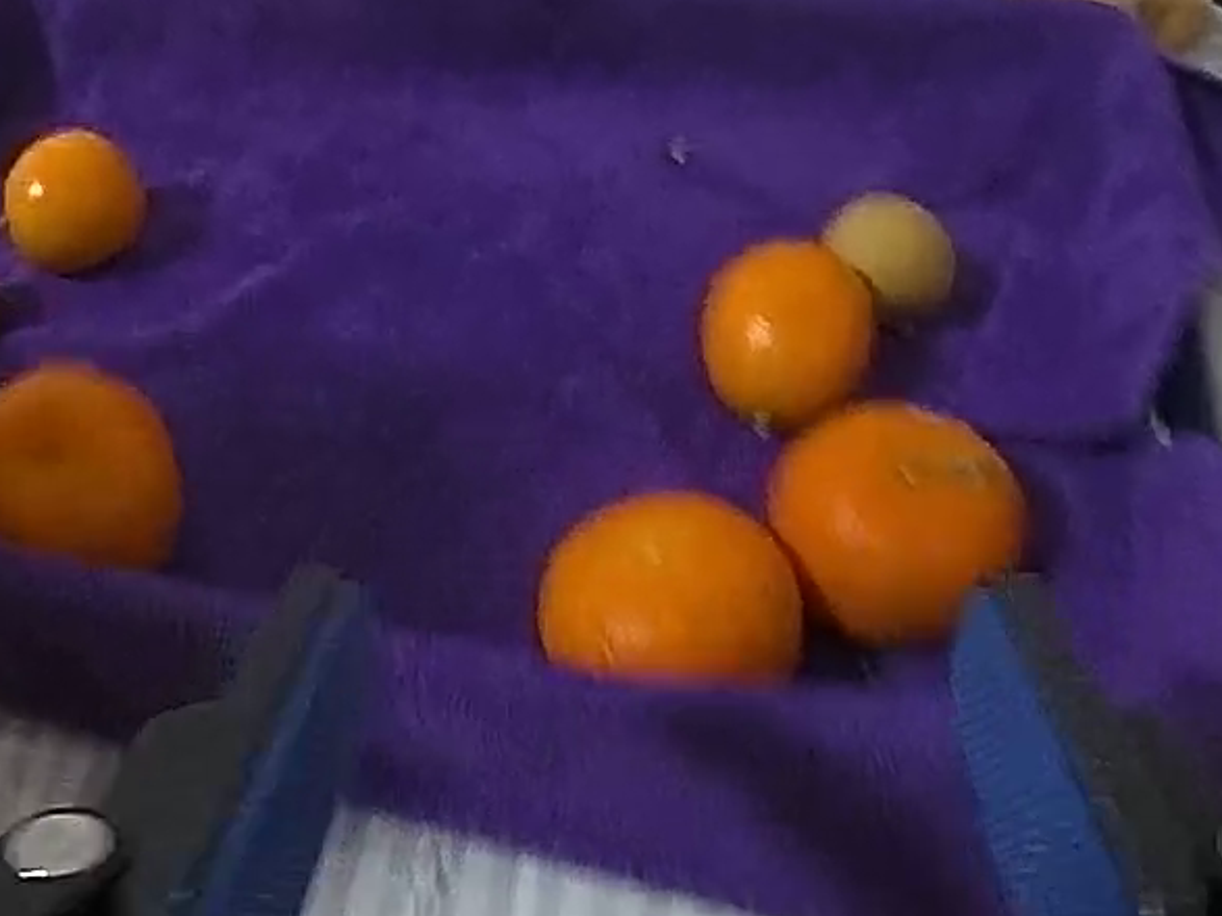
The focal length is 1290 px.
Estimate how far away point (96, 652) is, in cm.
18.1
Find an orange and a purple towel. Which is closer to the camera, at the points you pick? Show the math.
Orange: pixel (887, 502), depth: about 19.3 cm
Purple towel: pixel (448, 192), depth: about 30.3 cm
Compare the depths: 19.3 < 30.3
Answer: orange
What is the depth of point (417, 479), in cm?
23.6
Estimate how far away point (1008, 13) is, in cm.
30.3
